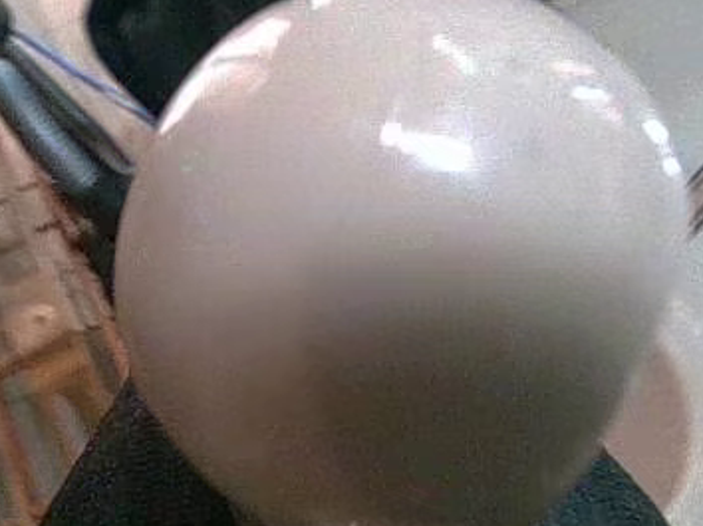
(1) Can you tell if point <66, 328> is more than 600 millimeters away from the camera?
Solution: No
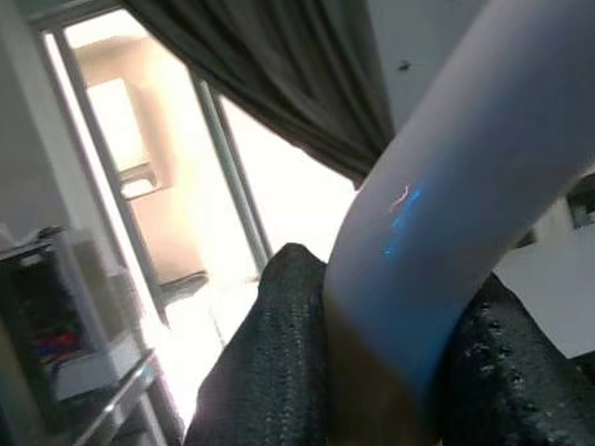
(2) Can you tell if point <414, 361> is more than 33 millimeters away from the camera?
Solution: Yes
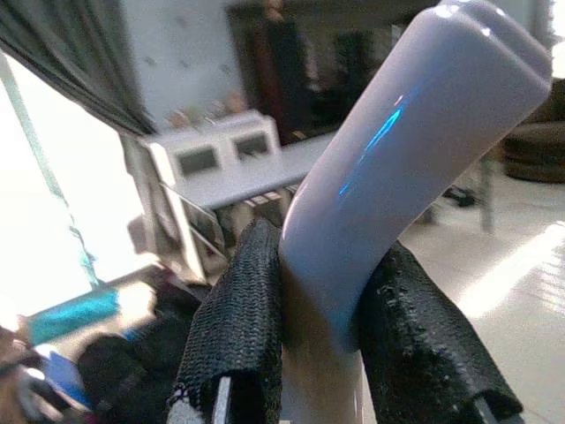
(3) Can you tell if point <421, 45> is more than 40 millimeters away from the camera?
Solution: Yes
